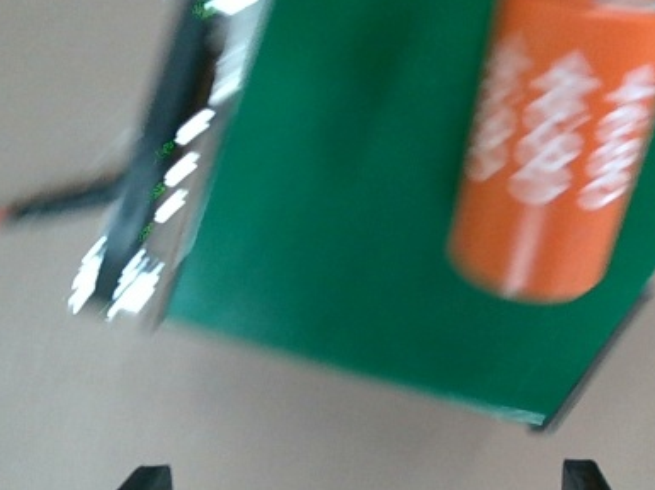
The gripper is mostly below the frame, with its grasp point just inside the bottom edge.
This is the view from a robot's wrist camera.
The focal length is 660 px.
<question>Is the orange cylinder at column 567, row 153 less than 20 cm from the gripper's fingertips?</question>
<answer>Yes</answer>
